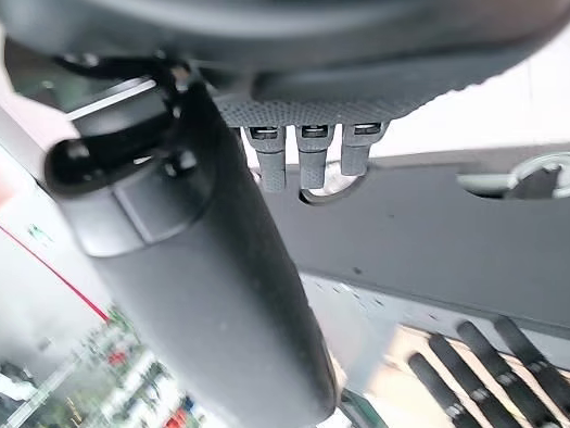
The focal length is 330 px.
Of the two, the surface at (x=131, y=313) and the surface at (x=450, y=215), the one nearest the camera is the surface at (x=131, y=313).
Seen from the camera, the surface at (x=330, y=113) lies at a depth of 8.0 centimetres.
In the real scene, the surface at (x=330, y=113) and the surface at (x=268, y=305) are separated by 4.8 centimetres, point to point.
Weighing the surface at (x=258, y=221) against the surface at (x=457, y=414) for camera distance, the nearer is the surface at (x=258, y=221).
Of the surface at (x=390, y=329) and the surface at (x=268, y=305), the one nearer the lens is the surface at (x=268, y=305).
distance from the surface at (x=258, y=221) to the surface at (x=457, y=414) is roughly 24.5 centimetres
